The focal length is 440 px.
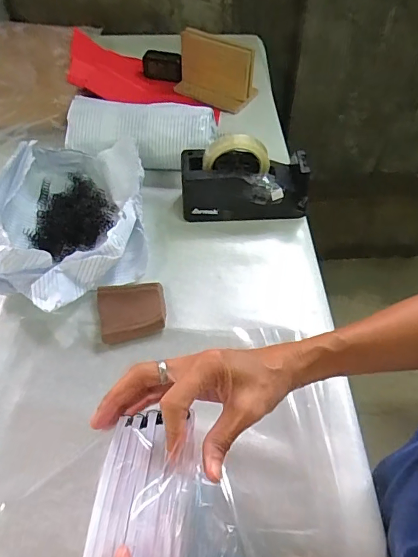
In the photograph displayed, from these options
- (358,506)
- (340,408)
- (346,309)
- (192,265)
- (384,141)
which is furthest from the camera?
(346,309)

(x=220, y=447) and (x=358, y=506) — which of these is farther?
(x=358, y=506)

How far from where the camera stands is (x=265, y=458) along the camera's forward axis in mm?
505

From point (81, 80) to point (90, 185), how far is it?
10.59 inches

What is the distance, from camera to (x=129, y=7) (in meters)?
1.104

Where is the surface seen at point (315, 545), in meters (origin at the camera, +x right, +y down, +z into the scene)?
(0.110, 0.274, 0.450)

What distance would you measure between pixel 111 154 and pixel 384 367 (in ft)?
1.808

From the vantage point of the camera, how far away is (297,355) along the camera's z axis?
35.2 centimetres

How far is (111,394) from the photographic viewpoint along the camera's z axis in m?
0.325

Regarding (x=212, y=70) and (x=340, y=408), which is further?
(x=212, y=70)

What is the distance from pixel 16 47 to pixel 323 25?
75.9 cm

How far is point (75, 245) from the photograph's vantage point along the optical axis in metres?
0.695

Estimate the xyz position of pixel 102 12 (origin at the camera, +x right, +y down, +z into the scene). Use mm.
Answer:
(-278, -690, 1134)

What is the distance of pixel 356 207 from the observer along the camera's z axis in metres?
1.700

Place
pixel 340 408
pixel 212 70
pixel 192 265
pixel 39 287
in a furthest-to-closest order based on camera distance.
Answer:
pixel 212 70
pixel 192 265
pixel 39 287
pixel 340 408

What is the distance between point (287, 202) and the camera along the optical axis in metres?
0.705

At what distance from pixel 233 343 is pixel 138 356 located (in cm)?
13.1

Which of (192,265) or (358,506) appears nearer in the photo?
(358,506)

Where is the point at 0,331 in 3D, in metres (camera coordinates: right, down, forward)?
(-0.287, 0.073, 0.600)

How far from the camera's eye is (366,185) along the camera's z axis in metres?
1.663

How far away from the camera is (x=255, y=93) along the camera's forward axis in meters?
0.965

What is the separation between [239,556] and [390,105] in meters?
1.433

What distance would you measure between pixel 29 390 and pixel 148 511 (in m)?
0.323
